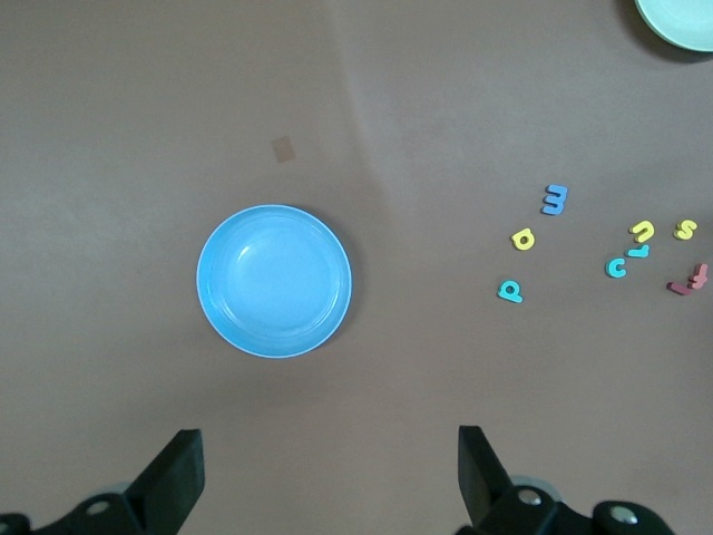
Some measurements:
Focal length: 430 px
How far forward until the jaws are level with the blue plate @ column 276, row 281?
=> 407 mm
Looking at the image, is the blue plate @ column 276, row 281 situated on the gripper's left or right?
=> Left
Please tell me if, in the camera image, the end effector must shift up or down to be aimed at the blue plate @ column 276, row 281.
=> Up
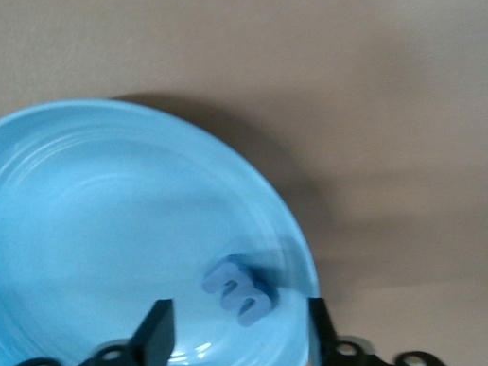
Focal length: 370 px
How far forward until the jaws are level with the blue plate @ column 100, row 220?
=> 29 mm
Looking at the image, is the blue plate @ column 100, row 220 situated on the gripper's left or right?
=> Left
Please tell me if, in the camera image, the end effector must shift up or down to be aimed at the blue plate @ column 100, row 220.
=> Up
